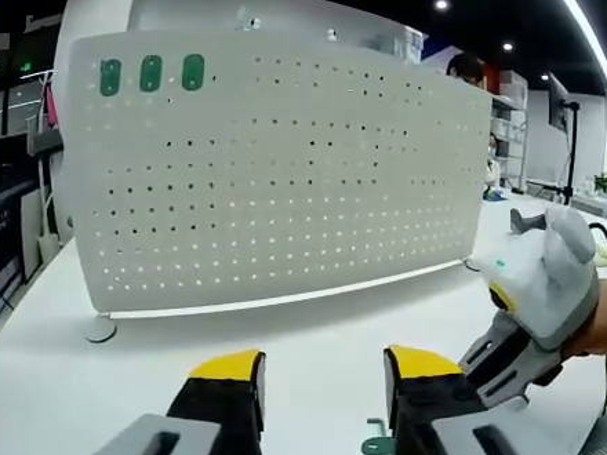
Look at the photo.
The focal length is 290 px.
Which lies at a shorter distance from the camera: the small green hook @ (378, 440) or the white perforated mounting plate @ (284, 182)? Use a full sentence. Looking at the small green hook @ (378, 440) and the white perforated mounting plate @ (284, 182), the camera sits closer to the small green hook.
Depth order question: does pixel (124, 126) come after the white table @ (148, 388) going away from the camera? yes
In terms of distance to the camera, which is greater: pixel (319, 55) or pixel (100, 397)? Use a full sentence. Between pixel (100, 397) and pixel (319, 55), the one that lies farther from the camera is pixel (319, 55).
Work out how far pixel (302, 37) is from the camera's viewpoint. Tell me briefly. Pixel (302, 37) has a depth from the camera of 31.6cm.
pixel (167, 149) vs pixel (282, 298), which is further away
Use a full sentence. Of pixel (167, 149) and pixel (282, 298), the more distant from the viewpoint is pixel (282, 298).
the depth at pixel (522, 80)? Tell me briefly. The scene depth at pixel (522, 80) is 353.7cm.
If I drew a straight line from the small green hook @ (378, 440) to pixel (100, 397), how long would it be? Use a full sentence. A straight line from the small green hook @ (378, 440) to pixel (100, 397) would be 27.2cm long.
How distant is the white table @ (148, 388) from pixel (302, 37)? Use a full sentence. Measured point to point, pixel (302, 37) and the white table @ (148, 388) are 44.7cm apart.
